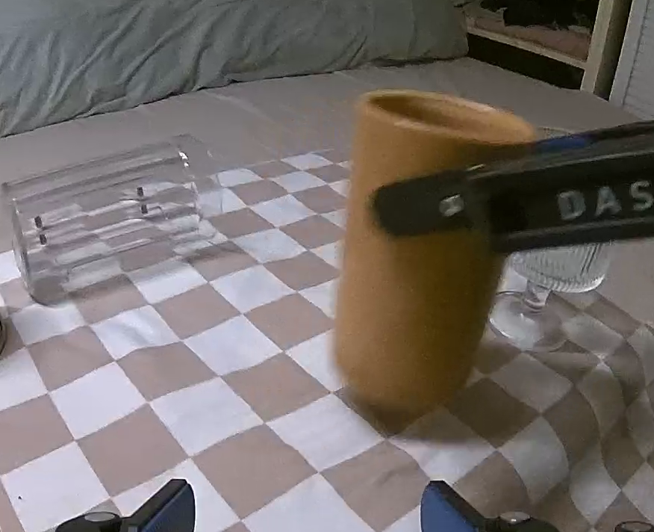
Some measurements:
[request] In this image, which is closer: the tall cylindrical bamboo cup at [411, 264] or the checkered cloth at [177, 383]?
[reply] the tall cylindrical bamboo cup
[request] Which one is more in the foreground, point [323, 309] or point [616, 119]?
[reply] Pretty sure it's point [323, 309].
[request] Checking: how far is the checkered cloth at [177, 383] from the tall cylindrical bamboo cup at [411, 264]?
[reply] It comes to 0.144 m.
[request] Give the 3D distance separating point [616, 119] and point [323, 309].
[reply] About 1.106 m apart.
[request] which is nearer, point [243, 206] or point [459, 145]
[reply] Pretty sure it's point [459, 145].
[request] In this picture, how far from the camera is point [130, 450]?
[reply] It's about 0.228 m away.
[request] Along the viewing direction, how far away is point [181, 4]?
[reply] Around 1.036 m.
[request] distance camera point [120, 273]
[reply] Close to 0.346 m.
